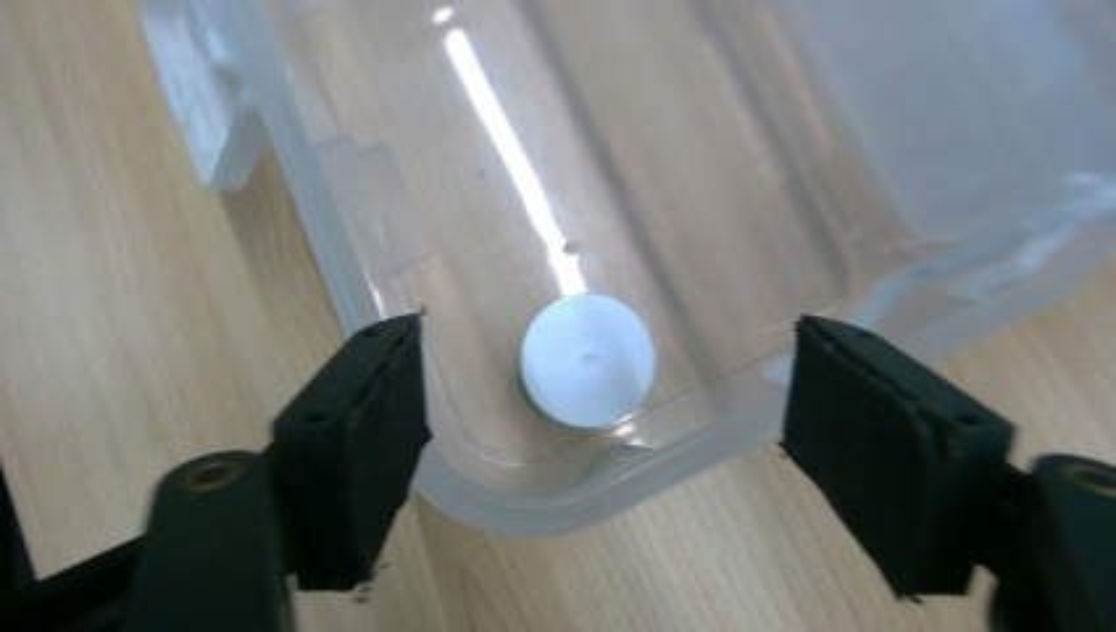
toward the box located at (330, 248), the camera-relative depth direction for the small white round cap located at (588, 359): closer
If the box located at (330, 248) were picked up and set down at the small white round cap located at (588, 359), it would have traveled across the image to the right.
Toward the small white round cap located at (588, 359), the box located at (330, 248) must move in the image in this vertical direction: down.
